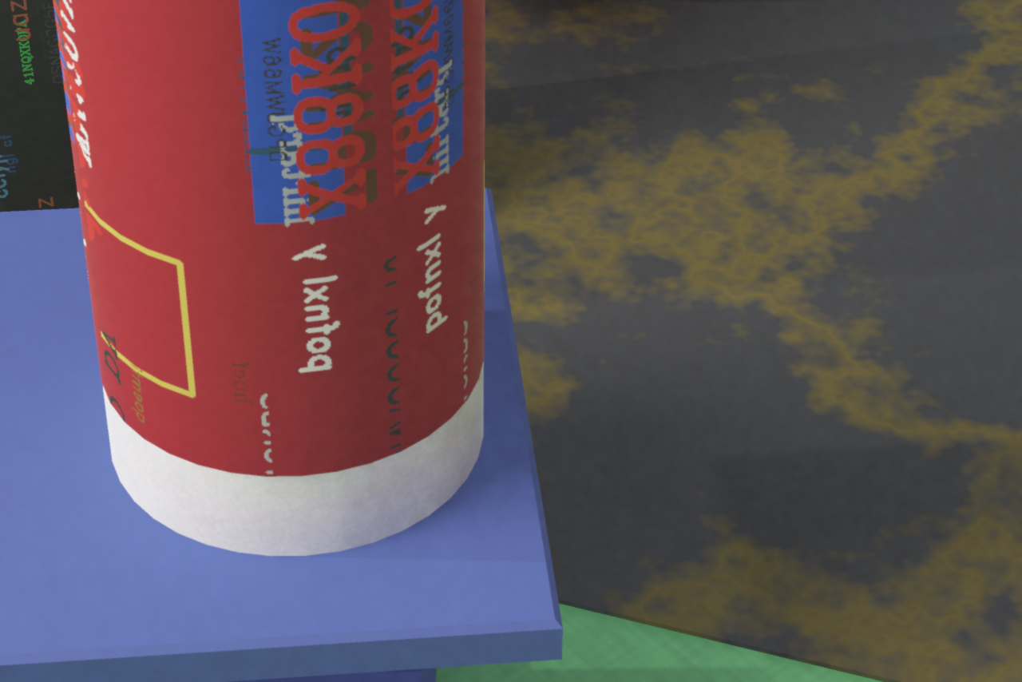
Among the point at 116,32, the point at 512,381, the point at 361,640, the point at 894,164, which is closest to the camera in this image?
the point at 116,32

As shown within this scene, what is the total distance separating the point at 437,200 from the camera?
0.31m

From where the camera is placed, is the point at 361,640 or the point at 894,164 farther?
the point at 894,164

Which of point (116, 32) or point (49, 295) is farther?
point (49, 295)

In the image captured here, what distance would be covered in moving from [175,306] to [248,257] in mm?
15

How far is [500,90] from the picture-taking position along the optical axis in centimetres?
54.6

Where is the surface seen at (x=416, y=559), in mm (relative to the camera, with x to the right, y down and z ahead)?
(-13, 31, 332)

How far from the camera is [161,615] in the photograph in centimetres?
32.3

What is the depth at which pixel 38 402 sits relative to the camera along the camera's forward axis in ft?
1.18

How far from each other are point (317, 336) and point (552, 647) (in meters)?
0.06

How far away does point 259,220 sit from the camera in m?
0.30

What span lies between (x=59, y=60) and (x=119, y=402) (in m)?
0.14

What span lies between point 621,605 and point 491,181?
13.3 centimetres

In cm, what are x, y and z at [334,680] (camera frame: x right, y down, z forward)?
(-2.9, 5.6, 39.1)

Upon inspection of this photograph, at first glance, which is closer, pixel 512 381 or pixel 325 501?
pixel 325 501

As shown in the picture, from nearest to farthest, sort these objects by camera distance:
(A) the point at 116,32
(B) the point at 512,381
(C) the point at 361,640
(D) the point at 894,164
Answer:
(A) the point at 116,32 < (C) the point at 361,640 < (B) the point at 512,381 < (D) the point at 894,164

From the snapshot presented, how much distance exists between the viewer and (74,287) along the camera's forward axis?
1.250 ft

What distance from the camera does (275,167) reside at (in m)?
0.29

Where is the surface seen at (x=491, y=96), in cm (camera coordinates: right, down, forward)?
(-0.4, -5.6, 54.4)

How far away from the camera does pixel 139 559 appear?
332 millimetres

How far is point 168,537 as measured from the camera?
1.101ft

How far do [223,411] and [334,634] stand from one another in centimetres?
3.4

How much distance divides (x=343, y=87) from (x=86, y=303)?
4.15 inches
